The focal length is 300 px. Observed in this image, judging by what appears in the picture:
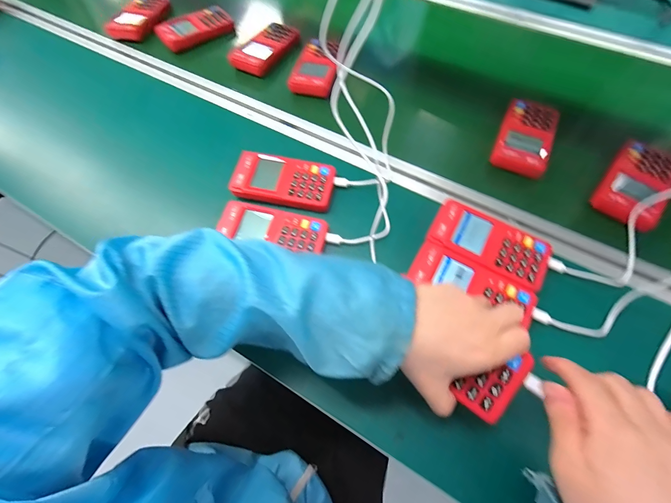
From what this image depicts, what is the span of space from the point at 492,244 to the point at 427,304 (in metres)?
0.177

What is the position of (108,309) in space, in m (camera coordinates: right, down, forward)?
(-0.147, 0.037, 0.196)

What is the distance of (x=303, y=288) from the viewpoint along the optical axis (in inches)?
8.62

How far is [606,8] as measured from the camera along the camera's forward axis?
0.577 metres

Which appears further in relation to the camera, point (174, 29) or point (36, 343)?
point (174, 29)

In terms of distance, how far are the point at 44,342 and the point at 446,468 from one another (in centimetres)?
32.7

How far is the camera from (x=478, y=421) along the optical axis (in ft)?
0.932

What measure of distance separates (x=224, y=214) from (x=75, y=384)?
0.254 meters

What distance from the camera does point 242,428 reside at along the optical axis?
1.390 ft

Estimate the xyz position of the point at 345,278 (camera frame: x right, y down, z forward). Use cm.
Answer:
(0.8, 2.0, 22.6)

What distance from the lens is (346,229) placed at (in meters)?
0.417

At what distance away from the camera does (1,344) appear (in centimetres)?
16.4

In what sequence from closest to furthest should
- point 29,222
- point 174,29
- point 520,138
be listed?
point 520,138 < point 174,29 < point 29,222

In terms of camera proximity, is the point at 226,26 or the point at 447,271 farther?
the point at 226,26

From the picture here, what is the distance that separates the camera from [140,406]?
9.14 inches

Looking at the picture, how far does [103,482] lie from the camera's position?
7.12 inches

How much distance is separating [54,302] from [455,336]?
0.272 metres

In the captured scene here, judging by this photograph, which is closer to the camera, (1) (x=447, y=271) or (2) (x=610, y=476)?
(2) (x=610, y=476)

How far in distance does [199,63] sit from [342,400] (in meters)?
0.696

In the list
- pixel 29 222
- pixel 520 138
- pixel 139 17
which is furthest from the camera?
pixel 29 222

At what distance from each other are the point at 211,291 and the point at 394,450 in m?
0.239

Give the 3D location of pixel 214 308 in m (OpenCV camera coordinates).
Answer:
(-0.092, 0.044, 0.230)

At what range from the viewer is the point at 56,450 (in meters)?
0.161
